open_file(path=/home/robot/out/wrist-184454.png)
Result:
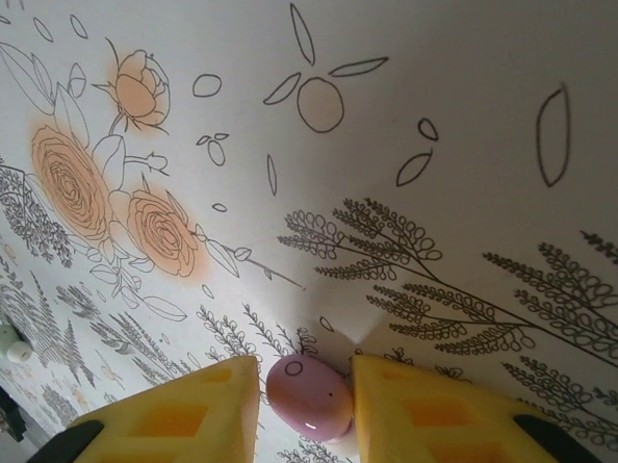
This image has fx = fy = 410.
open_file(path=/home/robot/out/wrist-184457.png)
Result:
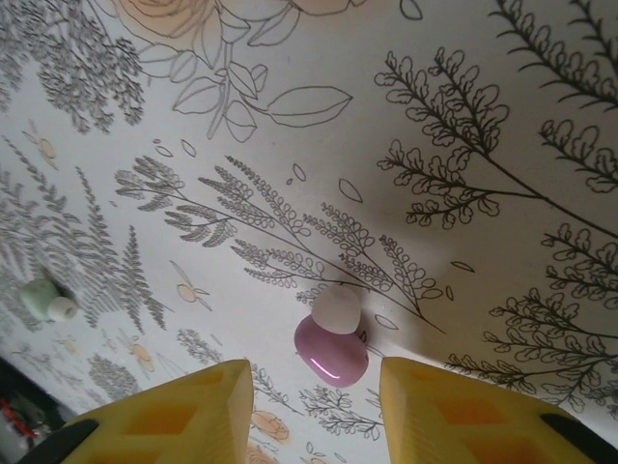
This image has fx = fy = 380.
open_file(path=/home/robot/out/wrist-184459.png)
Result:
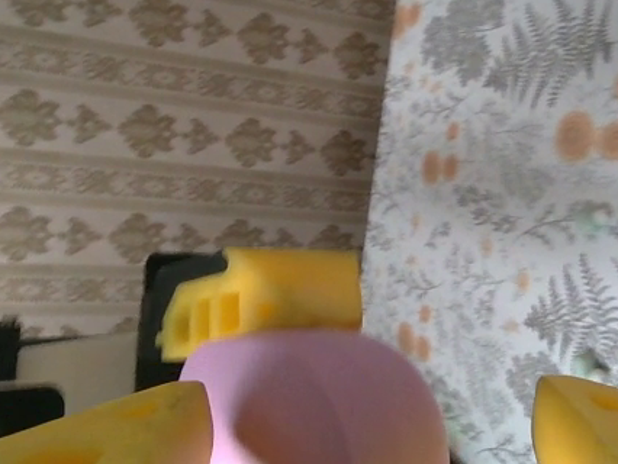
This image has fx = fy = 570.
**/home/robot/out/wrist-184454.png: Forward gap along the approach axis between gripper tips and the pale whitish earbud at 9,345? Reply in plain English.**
Approx. 11.7 centimetres.

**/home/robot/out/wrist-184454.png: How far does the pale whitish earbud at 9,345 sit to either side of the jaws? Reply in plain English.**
Probably 17.5 centimetres to the left.

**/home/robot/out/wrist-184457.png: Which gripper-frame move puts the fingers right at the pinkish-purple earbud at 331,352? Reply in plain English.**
Approximately 0.4 centimetres to the right, 0.3 centimetres up and 0.5 centimetres forward.

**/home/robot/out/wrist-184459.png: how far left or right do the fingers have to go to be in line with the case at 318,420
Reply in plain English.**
0.8 centimetres to the left, more or less.

